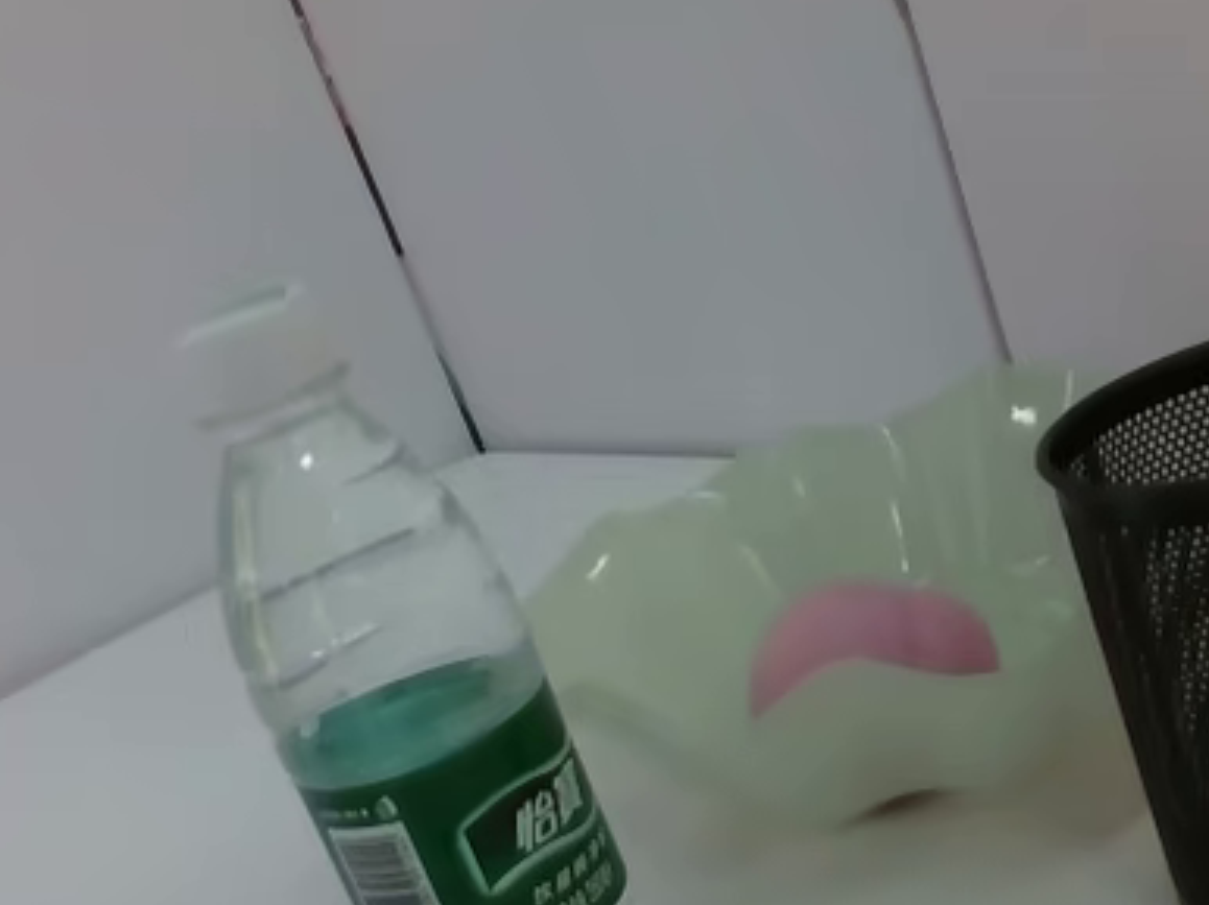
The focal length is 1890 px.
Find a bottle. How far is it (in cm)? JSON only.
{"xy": [380, 630], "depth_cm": 39.0}
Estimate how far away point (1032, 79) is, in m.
0.606
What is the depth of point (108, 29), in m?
0.873
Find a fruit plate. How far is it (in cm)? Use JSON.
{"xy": [684, 621], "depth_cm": 57.2}
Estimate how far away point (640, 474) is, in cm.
84.4
